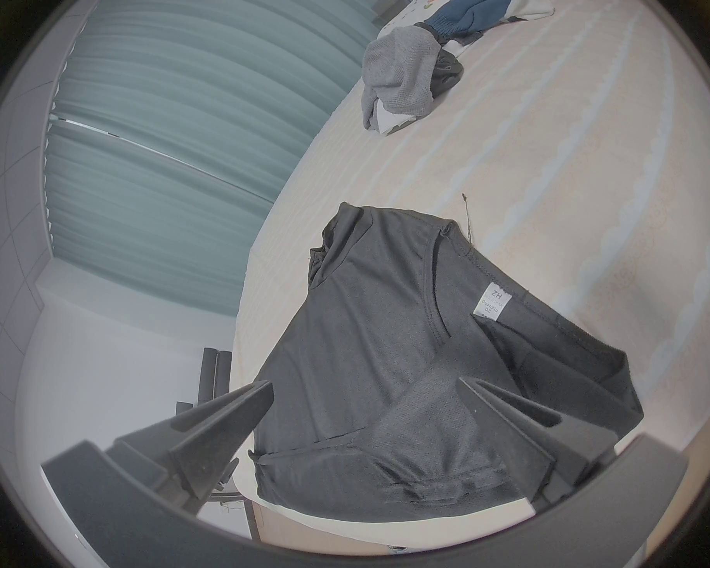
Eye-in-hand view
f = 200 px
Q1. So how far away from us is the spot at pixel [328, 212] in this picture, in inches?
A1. The spot at pixel [328, 212] sits about 17 inches away.

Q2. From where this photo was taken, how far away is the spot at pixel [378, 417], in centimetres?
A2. Looks like 18 centimetres.

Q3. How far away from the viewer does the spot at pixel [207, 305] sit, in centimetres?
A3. Somewhere near 209 centimetres.

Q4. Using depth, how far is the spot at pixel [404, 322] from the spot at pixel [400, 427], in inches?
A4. Roughly 4 inches.

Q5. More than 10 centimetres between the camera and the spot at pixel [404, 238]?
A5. yes

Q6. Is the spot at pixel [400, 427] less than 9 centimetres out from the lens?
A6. no

